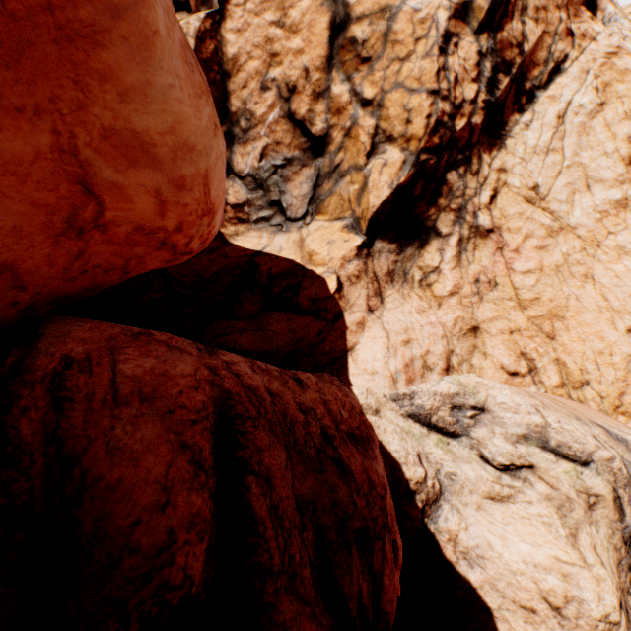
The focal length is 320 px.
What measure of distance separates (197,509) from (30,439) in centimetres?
175

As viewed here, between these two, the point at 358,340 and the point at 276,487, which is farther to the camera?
the point at 358,340

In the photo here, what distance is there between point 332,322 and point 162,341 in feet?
19.9

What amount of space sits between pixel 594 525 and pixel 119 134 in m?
11.5

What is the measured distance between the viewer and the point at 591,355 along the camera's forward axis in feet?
40.7

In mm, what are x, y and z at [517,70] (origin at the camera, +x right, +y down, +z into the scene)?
(8612, -10465, 13477)

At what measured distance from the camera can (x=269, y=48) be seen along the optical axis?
547 inches

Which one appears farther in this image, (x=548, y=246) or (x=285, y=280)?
(x=548, y=246)

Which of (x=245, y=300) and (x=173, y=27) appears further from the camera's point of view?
(x=245, y=300)

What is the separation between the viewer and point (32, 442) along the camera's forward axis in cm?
304

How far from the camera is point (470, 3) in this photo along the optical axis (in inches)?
483

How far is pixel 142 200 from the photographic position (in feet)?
14.9

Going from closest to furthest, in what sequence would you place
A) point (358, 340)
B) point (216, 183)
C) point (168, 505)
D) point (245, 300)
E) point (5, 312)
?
1. point (168, 505)
2. point (5, 312)
3. point (216, 183)
4. point (358, 340)
5. point (245, 300)

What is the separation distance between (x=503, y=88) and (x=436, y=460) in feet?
49.0

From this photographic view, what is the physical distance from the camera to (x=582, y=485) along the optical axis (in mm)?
7430

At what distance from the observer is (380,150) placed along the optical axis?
1273 centimetres

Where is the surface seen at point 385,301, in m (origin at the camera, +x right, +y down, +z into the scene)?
(2.89, -0.59, 12.95)

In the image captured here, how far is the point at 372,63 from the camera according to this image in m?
12.5

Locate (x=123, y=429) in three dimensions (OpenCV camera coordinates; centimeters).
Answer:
(-203, 120, 334)

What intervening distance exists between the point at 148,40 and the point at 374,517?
641cm

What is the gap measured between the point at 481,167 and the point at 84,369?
15.4 meters

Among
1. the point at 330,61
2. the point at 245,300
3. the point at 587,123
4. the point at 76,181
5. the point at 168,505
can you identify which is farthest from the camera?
the point at 587,123

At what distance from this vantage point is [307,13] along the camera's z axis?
13117 millimetres
